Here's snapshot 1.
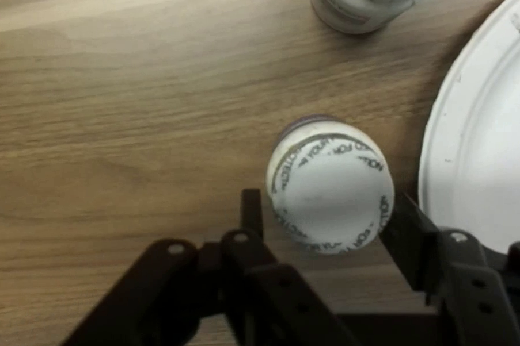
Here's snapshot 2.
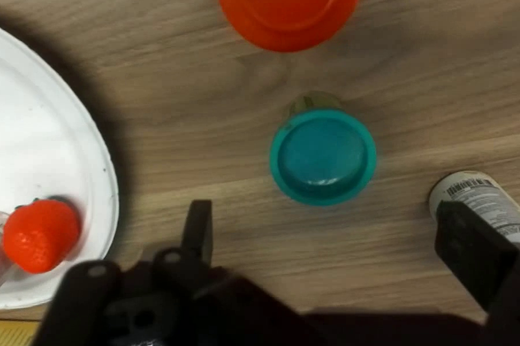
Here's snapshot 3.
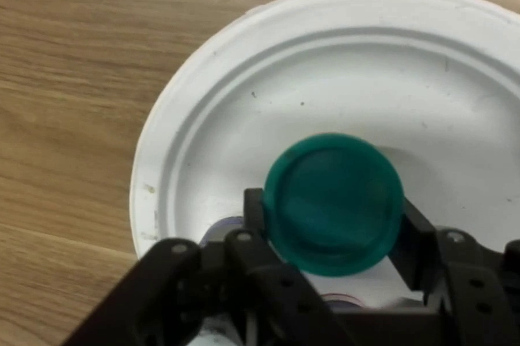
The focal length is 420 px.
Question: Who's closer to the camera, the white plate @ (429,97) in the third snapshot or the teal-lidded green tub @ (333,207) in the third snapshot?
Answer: The teal-lidded green tub

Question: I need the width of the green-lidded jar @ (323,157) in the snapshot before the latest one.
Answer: 51 millimetres

